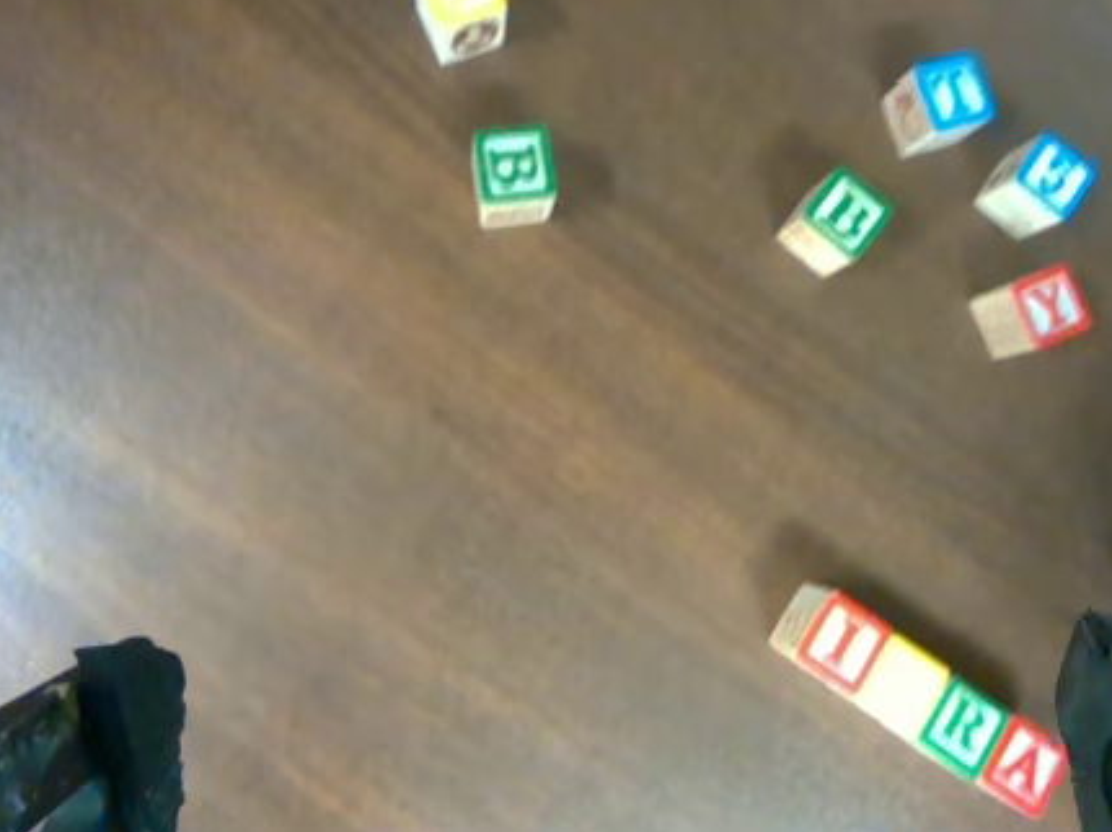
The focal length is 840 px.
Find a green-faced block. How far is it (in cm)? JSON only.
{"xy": [971, 719], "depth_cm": 33.4}
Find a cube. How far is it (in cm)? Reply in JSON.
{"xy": [937, 102], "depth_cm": 36.5}
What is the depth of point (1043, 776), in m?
0.336
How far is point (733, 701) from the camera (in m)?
0.351
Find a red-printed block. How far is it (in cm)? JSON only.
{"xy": [844, 639], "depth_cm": 33.1}
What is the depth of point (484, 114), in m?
0.366
